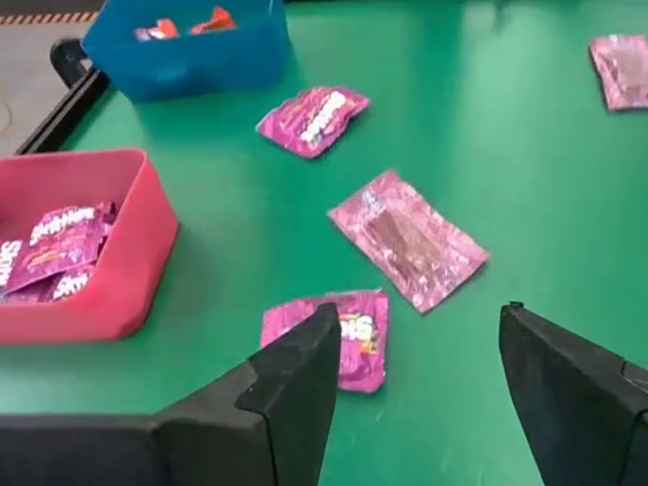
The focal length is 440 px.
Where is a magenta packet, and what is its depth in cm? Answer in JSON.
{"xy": [304, 126], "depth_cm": 39.0}
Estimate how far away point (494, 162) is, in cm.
35.1
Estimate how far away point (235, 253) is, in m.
0.329
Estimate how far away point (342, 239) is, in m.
0.324
